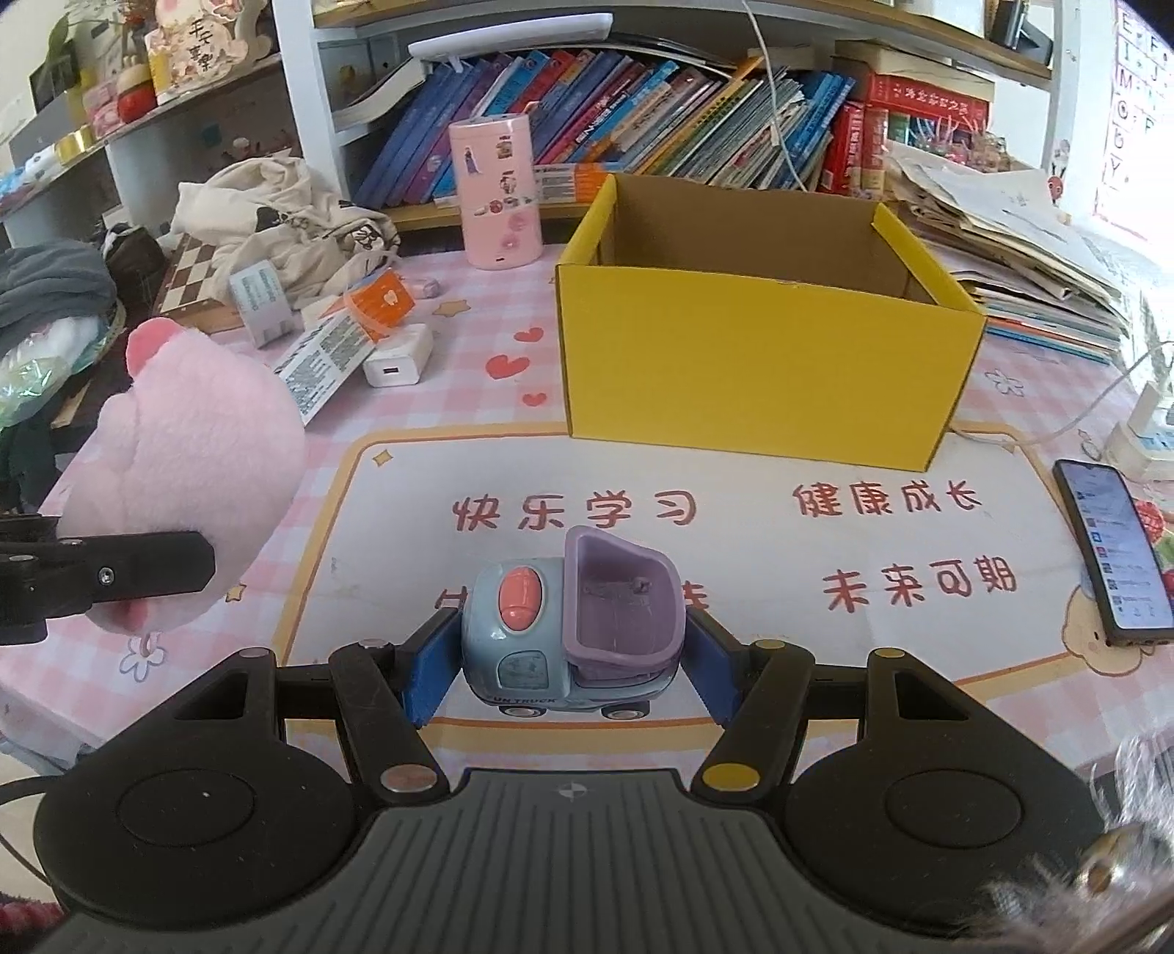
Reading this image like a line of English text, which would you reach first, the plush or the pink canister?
The plush
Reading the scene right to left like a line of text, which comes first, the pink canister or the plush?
The pink canister
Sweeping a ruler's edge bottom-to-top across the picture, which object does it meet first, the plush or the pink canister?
The plush
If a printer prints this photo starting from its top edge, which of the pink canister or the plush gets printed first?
The pink canister
